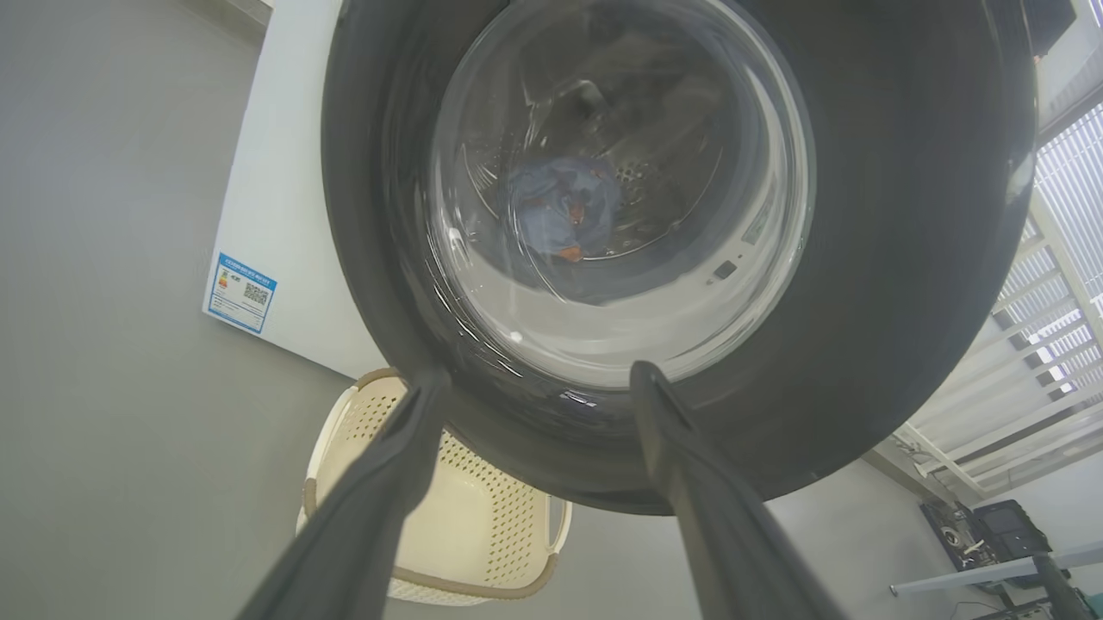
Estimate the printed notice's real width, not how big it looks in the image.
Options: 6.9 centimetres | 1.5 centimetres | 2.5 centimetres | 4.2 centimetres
6.9 centimetres
